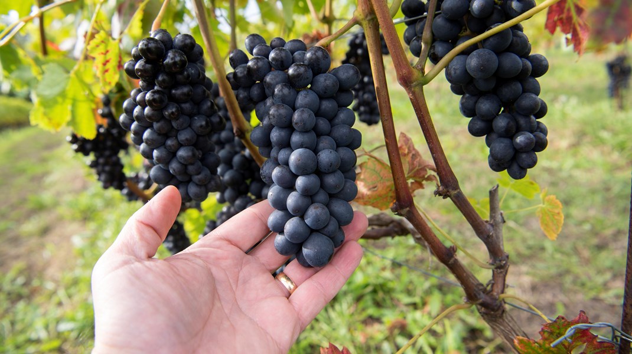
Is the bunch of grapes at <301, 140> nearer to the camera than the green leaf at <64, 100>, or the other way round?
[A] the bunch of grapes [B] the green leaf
A
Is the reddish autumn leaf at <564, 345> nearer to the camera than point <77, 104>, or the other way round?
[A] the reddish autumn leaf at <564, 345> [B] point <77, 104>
A
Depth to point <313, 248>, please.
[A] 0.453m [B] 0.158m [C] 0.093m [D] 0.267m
D
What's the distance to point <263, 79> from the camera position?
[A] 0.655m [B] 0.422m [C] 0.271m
C
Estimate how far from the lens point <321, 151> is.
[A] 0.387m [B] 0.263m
B
